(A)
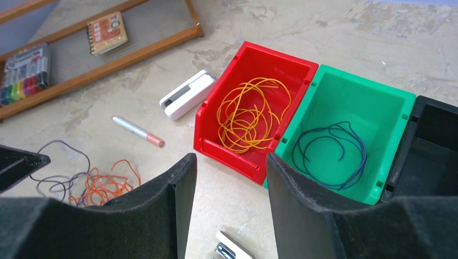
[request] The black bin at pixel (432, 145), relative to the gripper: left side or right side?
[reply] right
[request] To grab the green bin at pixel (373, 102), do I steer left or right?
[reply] right
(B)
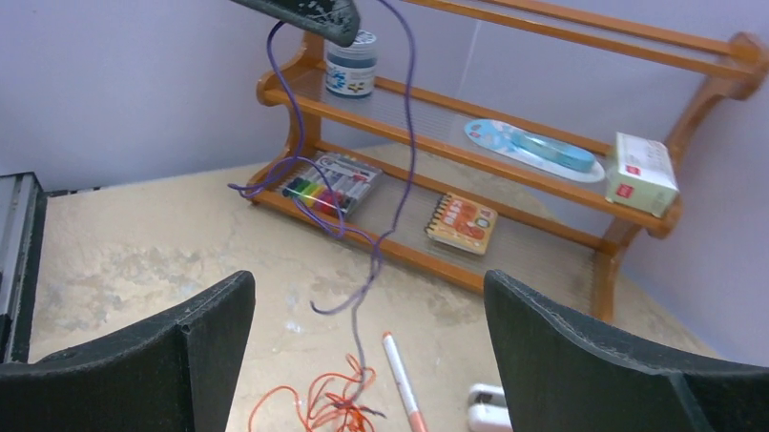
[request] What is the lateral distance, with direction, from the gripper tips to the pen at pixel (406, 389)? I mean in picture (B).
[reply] 36 mm to the right
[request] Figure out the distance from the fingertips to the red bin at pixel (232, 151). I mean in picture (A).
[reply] 185 mm
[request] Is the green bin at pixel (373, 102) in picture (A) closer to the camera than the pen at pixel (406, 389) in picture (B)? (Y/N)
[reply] Y
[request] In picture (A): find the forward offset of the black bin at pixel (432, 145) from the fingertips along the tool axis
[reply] 107 mm
